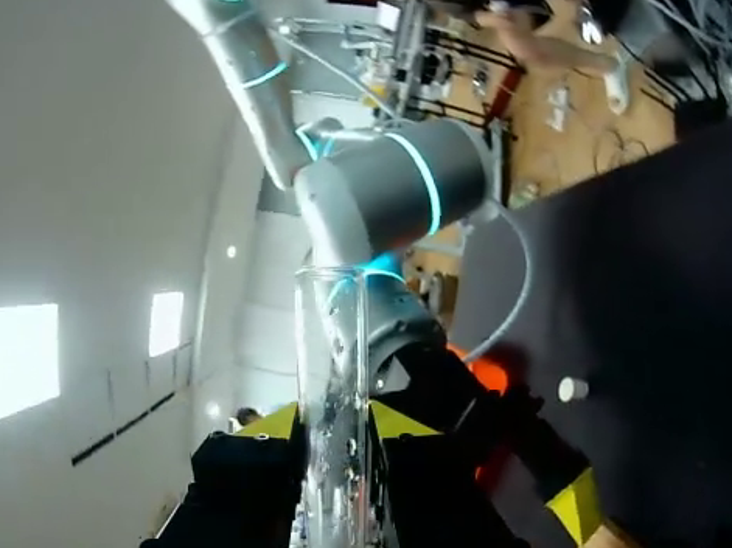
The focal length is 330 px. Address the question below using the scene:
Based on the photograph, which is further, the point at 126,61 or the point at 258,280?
the point at 258,280

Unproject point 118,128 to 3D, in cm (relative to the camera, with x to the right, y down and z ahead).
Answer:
(-169.2, -105.4, 166.2)

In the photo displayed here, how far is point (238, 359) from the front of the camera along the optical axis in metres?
5.078

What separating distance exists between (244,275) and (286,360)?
156.3cm

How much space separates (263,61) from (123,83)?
2.119m

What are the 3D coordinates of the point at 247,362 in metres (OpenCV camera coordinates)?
(-1.938, 1.476, 5.091)

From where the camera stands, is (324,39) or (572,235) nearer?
(572,235)

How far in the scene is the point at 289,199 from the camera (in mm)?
5396

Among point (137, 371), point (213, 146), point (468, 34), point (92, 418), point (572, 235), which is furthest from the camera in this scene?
point (213, 146)

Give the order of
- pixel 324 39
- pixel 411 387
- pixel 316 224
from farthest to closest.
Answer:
pixel 324 39 > pixel 316 224 > pixel 411 387

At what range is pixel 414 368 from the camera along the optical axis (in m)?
0.223

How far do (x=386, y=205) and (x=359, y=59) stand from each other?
5646mm

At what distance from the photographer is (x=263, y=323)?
5.143 meters

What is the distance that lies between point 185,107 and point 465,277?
308.8cm

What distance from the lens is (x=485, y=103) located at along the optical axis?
2.367 meters

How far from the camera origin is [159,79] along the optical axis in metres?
1.949

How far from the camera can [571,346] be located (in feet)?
0.977

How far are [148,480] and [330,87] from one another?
667.0 cm

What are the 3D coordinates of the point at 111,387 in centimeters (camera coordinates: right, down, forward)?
(-197.4, 89.4, 190.5)

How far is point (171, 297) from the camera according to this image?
2.855m

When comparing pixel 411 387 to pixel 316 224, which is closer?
pixel 411 387

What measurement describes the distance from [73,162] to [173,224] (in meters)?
1.484

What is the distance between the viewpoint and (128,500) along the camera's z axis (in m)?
1.912
